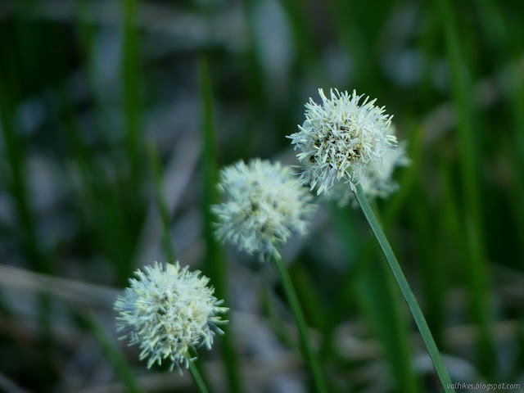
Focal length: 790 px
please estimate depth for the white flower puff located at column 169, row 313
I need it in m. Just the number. 0.091
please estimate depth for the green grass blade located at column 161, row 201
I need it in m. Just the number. 0.132
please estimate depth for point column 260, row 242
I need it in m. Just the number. 0.101
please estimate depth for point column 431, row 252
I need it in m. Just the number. 0.153
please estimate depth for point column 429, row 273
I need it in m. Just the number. 0.152
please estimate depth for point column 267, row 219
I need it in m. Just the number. 0.100
